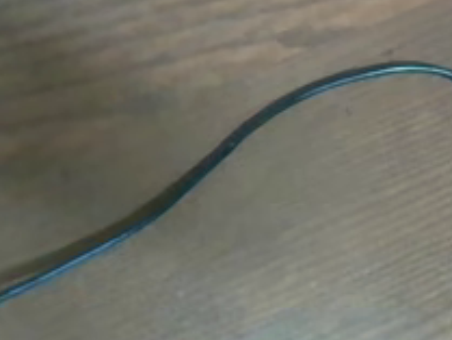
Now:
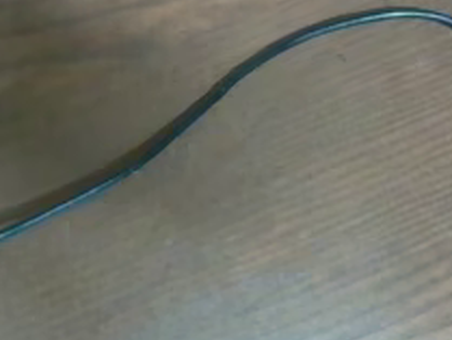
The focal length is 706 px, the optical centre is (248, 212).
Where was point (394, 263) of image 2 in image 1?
[403, 312]
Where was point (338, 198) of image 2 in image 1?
[346, 248]
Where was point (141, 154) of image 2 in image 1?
[154, 208]
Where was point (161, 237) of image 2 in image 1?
[173, 289]
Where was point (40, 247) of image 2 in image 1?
[55, 300]
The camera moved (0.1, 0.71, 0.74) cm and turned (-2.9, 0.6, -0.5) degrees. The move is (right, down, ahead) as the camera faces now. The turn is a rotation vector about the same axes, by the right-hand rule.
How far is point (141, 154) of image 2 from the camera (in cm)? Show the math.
Match in image 1: (154, 208)
Lens distortion: small
With the camera's turn undone = (154, 208) rotated by (2.9, -0.6, 0.5) degrees = (147, 171)
Parallax in y = 171 - 154 = 17 px
Pixels from centre = 171 - 212 = -41 px
Depth = (focal length * move down - pixels from centre * move ahead) / parallax = (706 * 0.71 - (-41) * 0.74) / 17 = (501.26 - (-30.34)) / 17 = 531.6 / 17 = 31.3 cm
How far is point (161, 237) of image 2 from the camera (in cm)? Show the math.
Match in image 1: (173, 289)
Lens distortion: small
With the camera's turn undone = (173, 289) rotated by (2.9, -0.6, 0.5) degrees = (165, 252)
Parallax in y = 252 - 237 = 15 px
Pixels from centre = 252 - 212 = 40 px
Depth = (focal length * move down - pixels from centre * move ahead) / parallax = (706 * 0.71 - 40 * 0.74) / 15 = (501.26 - 29.6) / 15 = 471.66 / 15 = 31.4 cm
